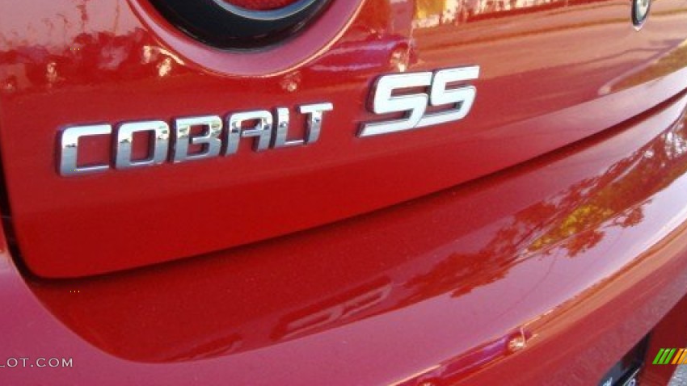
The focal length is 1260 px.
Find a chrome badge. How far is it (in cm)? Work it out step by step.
Pixel: (187, 139)
Edges: (57, 156), (333, 106)
Size in the image = √((333 - 57)² + (156 - 106)²) = 280 px
Physical size ≈ 15.2 cm
Depth = focal length · physical size / size in the image = 1260 · 15.2 / 280 = 68.4 cm
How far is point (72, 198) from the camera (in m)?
0.663
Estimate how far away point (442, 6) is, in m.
0.769
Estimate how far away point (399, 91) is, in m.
0.760
